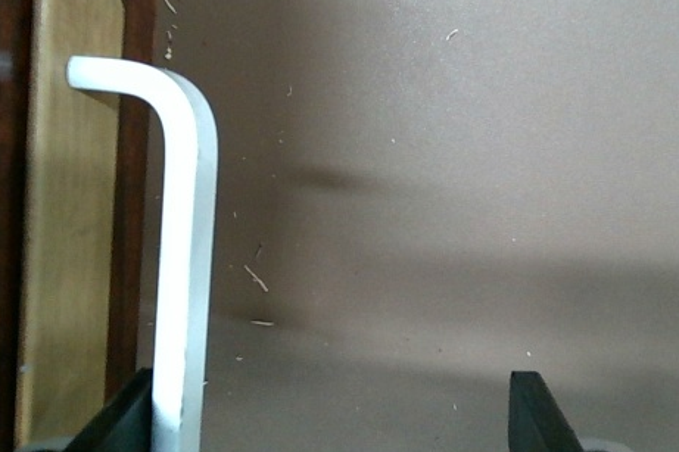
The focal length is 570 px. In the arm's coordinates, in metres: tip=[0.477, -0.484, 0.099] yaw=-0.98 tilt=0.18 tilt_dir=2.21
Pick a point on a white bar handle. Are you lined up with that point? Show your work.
White bar handle: pixel (184, 268)
Going straight down, the gripper lands at: (400, 280)
Gap right in the picture ≈ -0.025 m
Gap up in the picture ≈ 0.045 m
Picture right, in the arm's axes = (cos(yaw), sin(yaw)) = (cos(-0.98), sin(-0.98)) = (0.557, -0.830)
Picture up, in the arm's axes = (-sin(yaw), cos(yaw)) = (0.830, 0.557)
Move = gap right × picture right + gap up × picture up = -0.025 × (0.557, -0.830) + 0.045 × (0.830, 0.557) = (0.023, 0.046) m
Goal = tip + move = (0.477, -0.484) + (0.023, 0.046) = (0.500, -0.438) m
Length of the move = √(0.023² + 0.046²) = 0.051 m
Lined up (within 0.02 m)? 0.051 ≥ 0.02, so no
